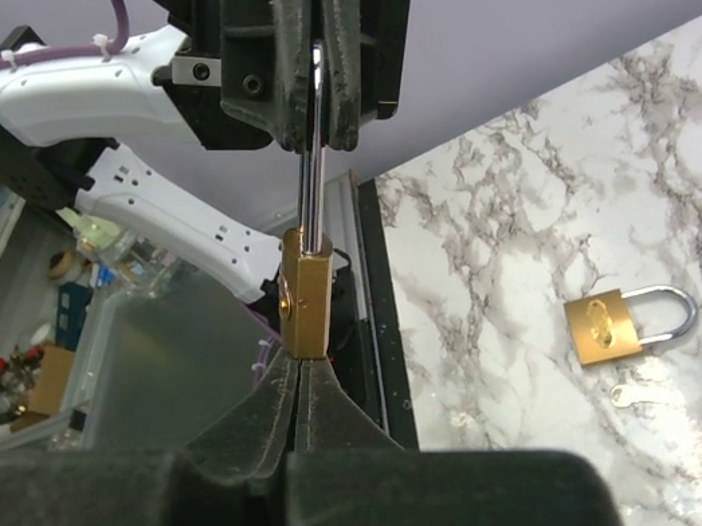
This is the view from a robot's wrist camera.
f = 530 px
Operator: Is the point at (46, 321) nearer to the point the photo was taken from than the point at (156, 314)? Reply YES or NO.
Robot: NO
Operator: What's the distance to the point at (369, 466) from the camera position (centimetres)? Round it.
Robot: 3 centimeters
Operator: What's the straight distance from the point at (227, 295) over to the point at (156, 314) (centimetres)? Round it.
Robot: 16 centimeters
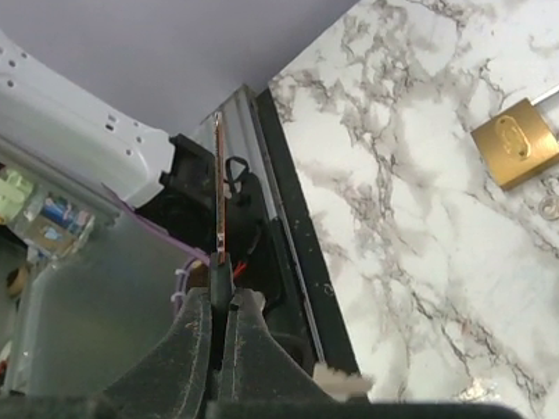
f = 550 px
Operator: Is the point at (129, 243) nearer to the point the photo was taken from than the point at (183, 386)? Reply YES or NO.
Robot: NO
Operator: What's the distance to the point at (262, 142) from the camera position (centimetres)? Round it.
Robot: 71 centimeters
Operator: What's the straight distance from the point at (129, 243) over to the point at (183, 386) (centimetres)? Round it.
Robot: 76 centimeters
